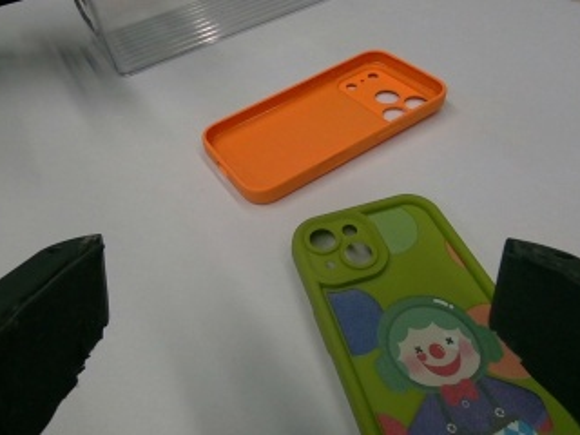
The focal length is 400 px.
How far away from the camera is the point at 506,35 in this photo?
1.084 feet

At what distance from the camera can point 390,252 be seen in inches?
7.34

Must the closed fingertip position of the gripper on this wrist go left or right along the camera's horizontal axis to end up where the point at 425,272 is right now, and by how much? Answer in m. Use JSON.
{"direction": "right", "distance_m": 0.059}

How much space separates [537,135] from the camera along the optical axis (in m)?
0.250

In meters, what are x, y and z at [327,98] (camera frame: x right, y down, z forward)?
(0.025, -0.083, 0.279)

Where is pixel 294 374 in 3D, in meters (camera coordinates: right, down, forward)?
(0.002, 0.064, 0.162)

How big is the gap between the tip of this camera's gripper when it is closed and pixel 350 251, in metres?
0.080

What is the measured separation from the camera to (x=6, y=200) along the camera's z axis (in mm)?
236

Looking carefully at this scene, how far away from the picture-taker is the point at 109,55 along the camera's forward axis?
1.043 feet

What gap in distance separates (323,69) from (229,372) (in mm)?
237

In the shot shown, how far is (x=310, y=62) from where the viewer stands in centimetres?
31.7

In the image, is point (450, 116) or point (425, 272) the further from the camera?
point (450, 116)

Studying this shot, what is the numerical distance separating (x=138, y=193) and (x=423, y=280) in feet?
0.543

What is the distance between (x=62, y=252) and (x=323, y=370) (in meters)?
0.120

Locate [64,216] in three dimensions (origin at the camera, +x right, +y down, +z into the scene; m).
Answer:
(-0.135, -0.001, 0.224)

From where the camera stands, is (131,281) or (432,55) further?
(432,55)

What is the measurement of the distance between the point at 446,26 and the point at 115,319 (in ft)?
1.129

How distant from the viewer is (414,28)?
347mm

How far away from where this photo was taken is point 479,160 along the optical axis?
238 millimetres

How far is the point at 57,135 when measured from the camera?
0.274 meters

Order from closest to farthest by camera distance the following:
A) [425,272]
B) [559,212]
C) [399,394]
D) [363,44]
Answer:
[399,394] → [425,272] → [559,212] → [363,44]

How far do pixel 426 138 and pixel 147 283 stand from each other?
0.610 feet

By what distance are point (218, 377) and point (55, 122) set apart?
0.238 m

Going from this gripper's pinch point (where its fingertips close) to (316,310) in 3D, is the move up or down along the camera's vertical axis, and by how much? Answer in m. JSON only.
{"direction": "down", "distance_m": 0.033}

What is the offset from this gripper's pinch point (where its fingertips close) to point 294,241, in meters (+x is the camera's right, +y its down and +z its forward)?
(0.002, 0.005, 0.079)

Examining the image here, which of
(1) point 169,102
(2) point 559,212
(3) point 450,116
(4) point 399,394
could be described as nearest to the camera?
(4) point 399,394

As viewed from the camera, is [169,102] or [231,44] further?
[231,44]
